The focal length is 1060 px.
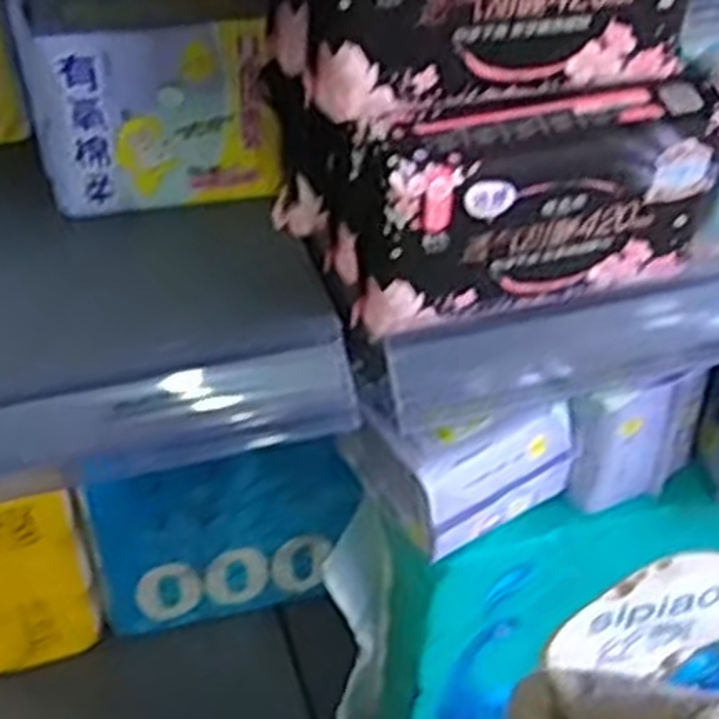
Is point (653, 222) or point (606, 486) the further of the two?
point (606, 486)

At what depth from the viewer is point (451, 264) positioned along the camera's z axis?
0.473 m

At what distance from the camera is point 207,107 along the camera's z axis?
0.534 meters

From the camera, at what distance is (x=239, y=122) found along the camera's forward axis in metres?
0.544

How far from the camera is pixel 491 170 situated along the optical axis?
44.6 centimetres

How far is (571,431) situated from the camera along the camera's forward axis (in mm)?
629

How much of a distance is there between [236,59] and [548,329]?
0.685 ft

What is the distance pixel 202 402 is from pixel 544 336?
0.625 ft

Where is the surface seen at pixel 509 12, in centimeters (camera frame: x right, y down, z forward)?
(6.1, -14.2, 43.8)

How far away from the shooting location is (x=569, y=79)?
1.547 ft

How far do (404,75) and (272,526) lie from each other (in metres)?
0.516

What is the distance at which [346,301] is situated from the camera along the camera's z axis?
1.701 ft

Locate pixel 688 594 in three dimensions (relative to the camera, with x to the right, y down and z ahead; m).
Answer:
(0.237, 0.170, 0.762)

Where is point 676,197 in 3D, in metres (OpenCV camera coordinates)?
(0.144, -0.073, 0.486)

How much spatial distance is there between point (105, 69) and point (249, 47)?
0.229ft

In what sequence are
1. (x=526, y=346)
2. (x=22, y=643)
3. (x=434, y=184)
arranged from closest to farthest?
1. (x=434, y=184)
2. (x=526, y=346)
3. (x=22, y=643)

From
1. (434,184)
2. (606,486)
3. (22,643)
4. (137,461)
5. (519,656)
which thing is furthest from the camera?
(22,643)

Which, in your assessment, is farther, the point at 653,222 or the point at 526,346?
the point at 526,346

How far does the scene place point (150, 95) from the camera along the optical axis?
519 millimetres

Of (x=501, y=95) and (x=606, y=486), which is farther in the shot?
(x=606, y=486)

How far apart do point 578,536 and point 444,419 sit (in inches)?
6.14

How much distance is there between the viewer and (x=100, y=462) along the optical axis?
1.595 feet

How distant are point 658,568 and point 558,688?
0.240m
